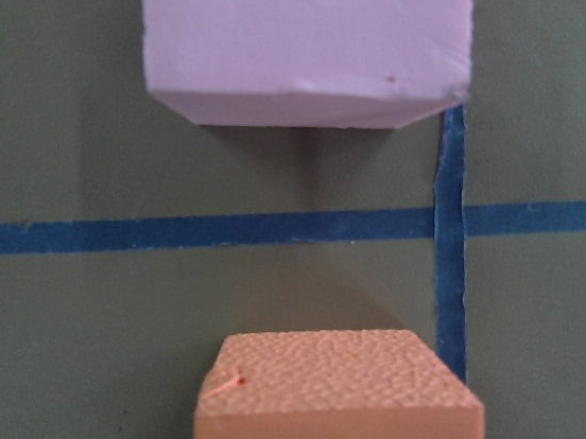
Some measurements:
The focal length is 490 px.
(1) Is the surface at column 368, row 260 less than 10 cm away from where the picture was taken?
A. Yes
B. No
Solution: B
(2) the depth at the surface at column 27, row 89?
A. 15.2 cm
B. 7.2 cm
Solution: A
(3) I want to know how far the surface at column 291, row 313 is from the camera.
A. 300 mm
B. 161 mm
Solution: B
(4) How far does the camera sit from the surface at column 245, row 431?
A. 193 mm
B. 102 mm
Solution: B
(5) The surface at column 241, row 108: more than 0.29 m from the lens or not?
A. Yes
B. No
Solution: B
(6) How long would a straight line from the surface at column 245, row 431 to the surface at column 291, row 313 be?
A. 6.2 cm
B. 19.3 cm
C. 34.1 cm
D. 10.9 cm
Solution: A
